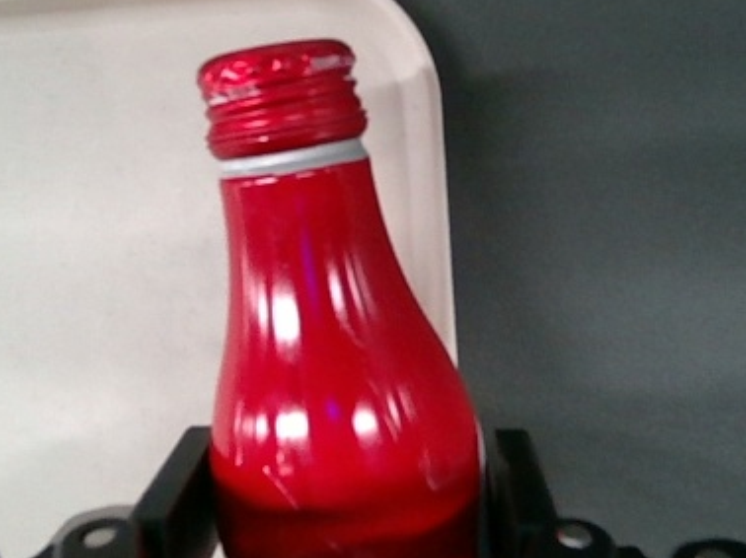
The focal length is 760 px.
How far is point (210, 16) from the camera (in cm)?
18.7
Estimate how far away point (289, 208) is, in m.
0.123
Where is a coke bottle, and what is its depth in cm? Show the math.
Pixel: (344, 428)
Edges: (222, 369), (446, 352)
Apparent size = √((446 − 222)² + (369 − 352)²) = 225 px
Real size ≈ 3.8 cm
Distance = focal length × real size ÷ apparent size = 760 × 3.8 ÷ 225 = 12.8 cm
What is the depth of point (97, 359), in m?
0.192
